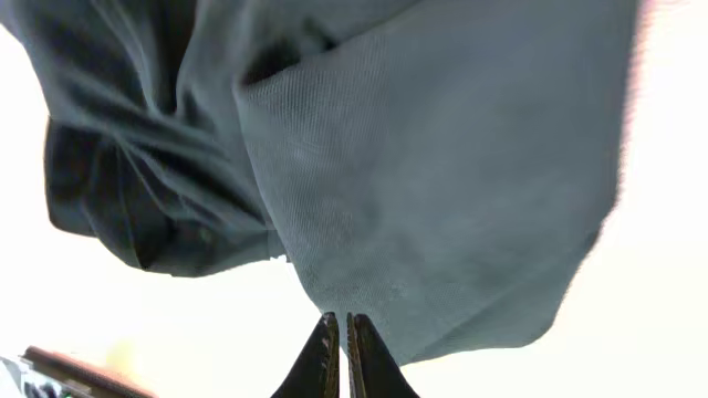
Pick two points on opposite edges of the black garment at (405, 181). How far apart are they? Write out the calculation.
Physical size: about 31.6 cm
Endpoints: (48, 181), (615, 181)
Apparent size = 615 - 48 = 567 px
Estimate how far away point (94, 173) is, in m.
0.222
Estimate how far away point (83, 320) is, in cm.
41.2
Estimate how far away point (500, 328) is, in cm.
20.2
